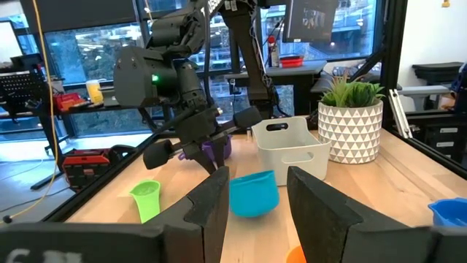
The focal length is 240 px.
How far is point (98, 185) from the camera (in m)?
0.506
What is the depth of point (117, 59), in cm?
30.3
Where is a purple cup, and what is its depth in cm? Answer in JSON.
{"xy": [209, 149], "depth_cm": 38.8}
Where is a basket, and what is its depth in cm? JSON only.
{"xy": [281, 134], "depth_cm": 61.8}
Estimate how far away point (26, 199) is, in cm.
236.5
